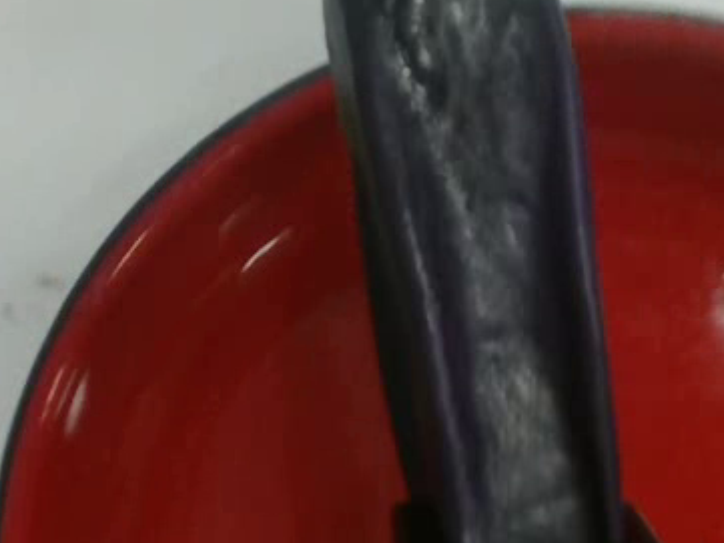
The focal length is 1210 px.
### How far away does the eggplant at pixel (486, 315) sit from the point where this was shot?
Depth: 16.4 centimetres.

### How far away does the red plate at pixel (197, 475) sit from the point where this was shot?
Depth: 27.5 centimetres.

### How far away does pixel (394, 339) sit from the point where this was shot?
Depth: 17.0 centimetres.

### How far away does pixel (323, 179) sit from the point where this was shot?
Depth: 27.6 centimetres.

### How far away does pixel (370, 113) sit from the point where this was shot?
Depth: 16.8 centimetres.

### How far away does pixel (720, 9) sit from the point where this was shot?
Depth: 29.8 centimetres.

